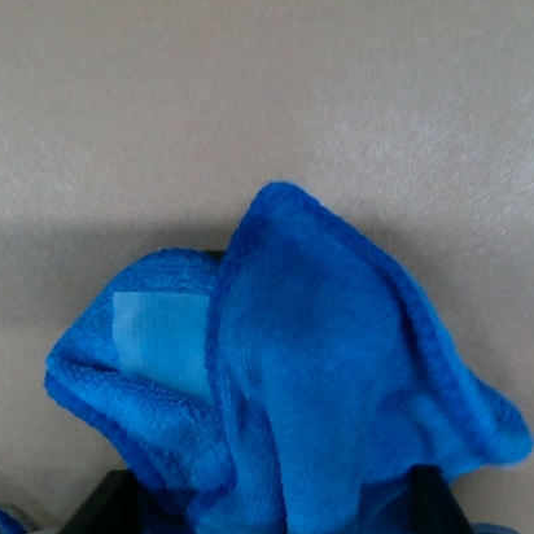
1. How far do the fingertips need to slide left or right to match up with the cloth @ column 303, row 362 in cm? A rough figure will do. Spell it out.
Right one centimetre.
